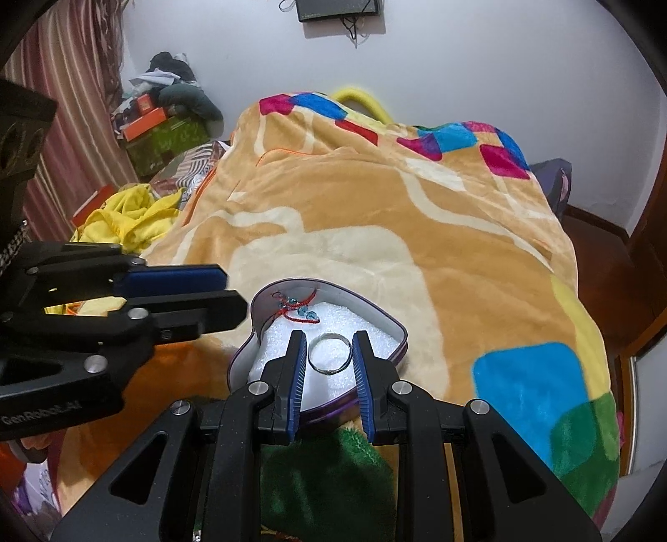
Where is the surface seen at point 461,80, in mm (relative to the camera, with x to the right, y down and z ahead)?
(654, -935, 834)

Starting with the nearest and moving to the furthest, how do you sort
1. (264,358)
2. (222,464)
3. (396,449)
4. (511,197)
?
(222,464) < (396,449) < (264,358) < (511,197)

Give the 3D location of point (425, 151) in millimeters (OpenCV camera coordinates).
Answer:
(244, -300, 538)

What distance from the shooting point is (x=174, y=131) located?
3.974 ft

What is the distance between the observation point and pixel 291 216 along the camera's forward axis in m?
0.26

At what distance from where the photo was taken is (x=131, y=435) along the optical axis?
10.6 cm

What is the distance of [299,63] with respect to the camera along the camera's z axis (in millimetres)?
1023

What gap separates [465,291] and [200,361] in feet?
0.67

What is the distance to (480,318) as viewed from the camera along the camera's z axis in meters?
0.16

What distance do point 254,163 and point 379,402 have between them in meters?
0.52

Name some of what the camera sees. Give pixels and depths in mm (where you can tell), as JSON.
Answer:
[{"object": "box", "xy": [400, 329], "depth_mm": 137}, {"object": "blanket", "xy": [375, 217], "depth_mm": 236}, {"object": "bracelet", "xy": [298, 311]}]

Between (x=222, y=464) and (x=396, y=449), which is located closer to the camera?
(x=222, y=464)

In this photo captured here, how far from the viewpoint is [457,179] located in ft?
1.45

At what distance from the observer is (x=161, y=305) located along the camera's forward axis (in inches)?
3.31

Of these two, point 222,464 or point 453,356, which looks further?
point 453,356

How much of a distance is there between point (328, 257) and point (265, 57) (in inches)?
58.06

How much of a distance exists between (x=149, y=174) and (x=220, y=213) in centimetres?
162.0

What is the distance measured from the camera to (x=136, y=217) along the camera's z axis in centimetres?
52.8
